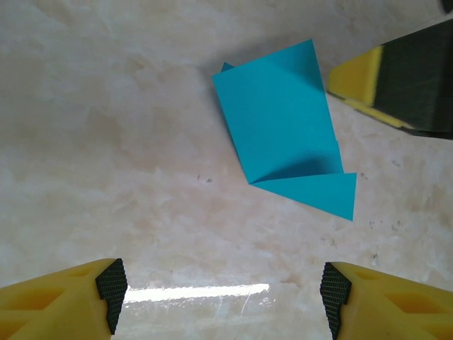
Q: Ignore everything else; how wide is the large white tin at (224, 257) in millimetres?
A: This image doesn't seem to have a large white tin in it.
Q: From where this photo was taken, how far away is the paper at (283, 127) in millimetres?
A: roughly 247 mm
